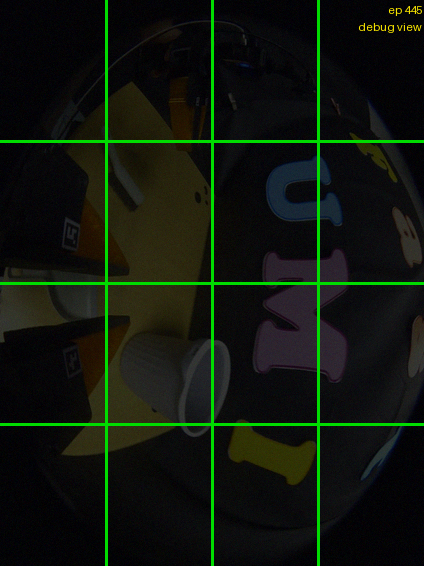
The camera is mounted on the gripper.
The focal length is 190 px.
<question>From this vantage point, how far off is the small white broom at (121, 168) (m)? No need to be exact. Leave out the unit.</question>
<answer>0.28</answer>
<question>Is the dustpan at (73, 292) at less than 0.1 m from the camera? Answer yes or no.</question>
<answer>No</answer>
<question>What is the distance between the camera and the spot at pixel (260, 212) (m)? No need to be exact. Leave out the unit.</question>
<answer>0.60</answer>
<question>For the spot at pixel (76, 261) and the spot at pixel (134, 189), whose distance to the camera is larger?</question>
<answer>spot at pixel (134, 189)</answer>
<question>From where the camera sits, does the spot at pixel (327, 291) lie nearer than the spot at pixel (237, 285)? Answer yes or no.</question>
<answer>Yes</answer>
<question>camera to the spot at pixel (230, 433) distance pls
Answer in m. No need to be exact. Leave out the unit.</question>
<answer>0.43</answer>
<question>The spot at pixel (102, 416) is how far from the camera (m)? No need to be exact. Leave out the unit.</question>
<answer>0.25</answer>
